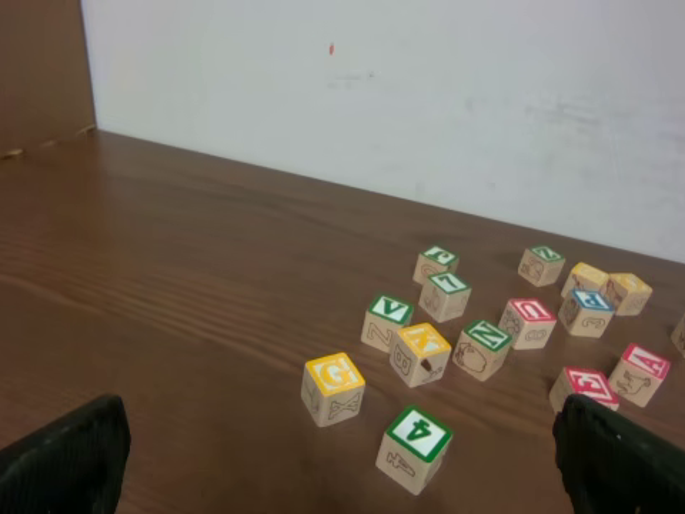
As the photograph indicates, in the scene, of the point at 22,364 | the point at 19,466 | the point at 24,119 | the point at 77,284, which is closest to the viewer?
the point at 19,466

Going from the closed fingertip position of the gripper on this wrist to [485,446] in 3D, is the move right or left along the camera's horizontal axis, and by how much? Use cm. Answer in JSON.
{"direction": "right", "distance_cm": 9.4}

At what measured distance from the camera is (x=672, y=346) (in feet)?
1.371

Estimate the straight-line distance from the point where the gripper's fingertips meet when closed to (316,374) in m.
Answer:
0.198

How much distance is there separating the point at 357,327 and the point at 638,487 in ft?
1.023

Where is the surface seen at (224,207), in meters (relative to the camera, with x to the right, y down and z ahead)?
(-0.135, -0.057, 0.532)

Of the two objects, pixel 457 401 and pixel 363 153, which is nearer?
pixel 457 401

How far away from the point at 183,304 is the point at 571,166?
1.531ft

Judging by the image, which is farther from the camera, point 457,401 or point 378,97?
point 378,97

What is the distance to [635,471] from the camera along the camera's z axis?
0.233 ft

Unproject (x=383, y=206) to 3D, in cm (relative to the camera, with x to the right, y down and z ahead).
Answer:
(5.1, -6.4, 59.0)

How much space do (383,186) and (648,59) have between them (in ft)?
1.062

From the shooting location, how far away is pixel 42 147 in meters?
0.603

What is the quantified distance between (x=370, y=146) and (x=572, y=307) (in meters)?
0.320

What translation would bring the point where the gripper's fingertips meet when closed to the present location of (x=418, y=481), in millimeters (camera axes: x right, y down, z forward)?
(44, 90, 160)

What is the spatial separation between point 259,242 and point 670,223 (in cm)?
49.0

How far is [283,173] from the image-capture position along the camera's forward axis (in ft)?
2.099

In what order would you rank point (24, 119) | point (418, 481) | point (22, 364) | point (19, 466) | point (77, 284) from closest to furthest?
point (19, 466) → point (418, 481) → point (22, 364) → point (77, 284) → point (24, 119)

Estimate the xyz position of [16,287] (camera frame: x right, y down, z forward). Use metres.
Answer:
(-0.259, 0.024, 0.363)

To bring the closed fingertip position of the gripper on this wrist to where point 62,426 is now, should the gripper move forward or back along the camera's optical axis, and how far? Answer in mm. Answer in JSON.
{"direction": "back", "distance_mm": 19}

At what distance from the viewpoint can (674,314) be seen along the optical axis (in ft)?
1.529

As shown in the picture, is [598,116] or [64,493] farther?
[598,116]

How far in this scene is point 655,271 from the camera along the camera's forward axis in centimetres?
54.2

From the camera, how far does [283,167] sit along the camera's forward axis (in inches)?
25.61

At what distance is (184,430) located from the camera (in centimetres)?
27.7

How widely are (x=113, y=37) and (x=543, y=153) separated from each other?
0.584 metres

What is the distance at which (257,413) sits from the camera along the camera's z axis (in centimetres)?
29.4
